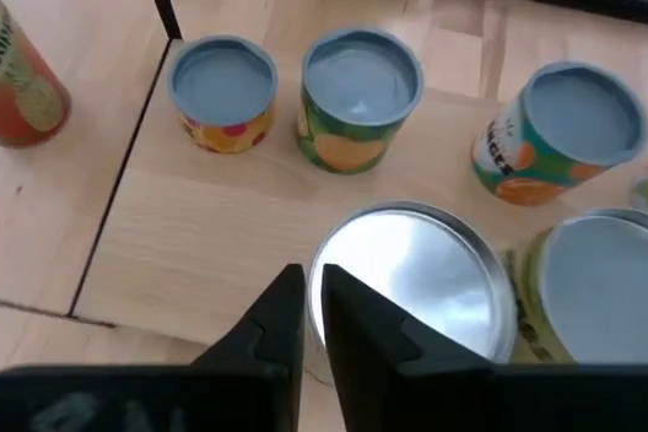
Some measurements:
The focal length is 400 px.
From the image, the width of the bright-topped can at (x=568, y=130) is estimated at 6.0 centimeters.
The bright-topped can at (x=568, y=130) has a depth from the camera of 21.0 centimeters.
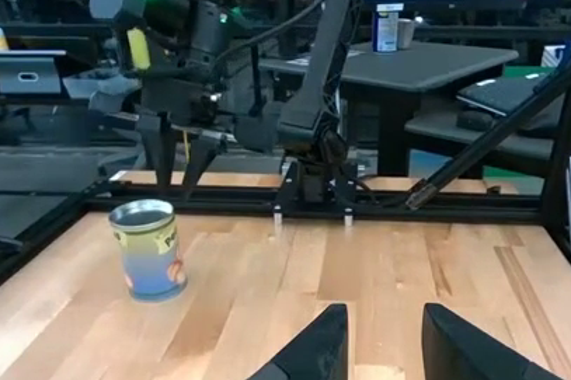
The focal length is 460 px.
The can at (x=142, y=220) has a depth from the camera of 49.3 centimeters.
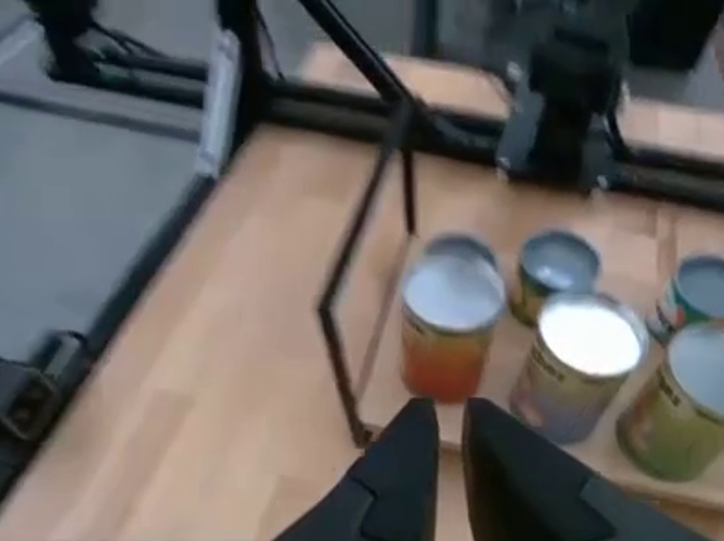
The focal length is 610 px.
The orange-labelled can at (x=454, y=286) has a depth from the camera of 38.9 centimeters.
